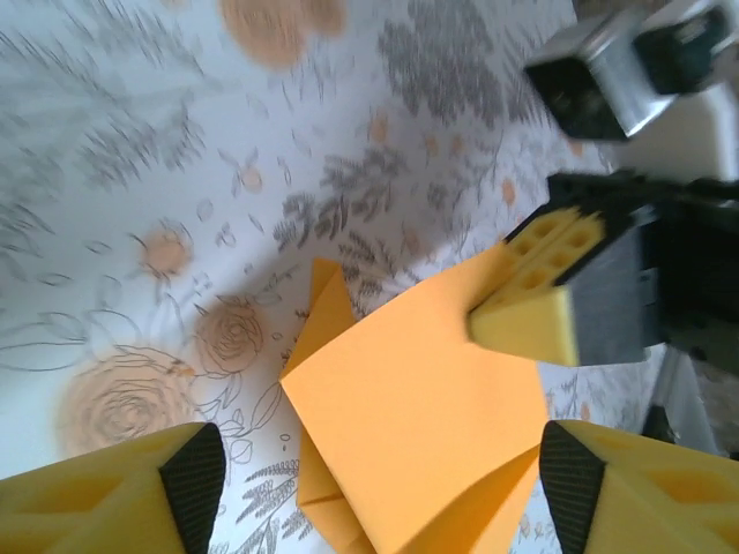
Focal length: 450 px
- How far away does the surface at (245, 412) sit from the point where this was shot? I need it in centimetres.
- 17 centimetres
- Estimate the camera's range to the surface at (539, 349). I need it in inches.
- 7 inches
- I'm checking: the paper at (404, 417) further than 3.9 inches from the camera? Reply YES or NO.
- YES
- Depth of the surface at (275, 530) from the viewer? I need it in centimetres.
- 17 centimetres
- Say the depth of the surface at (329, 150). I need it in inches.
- 9 inches
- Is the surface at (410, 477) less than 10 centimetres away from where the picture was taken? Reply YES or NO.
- NO
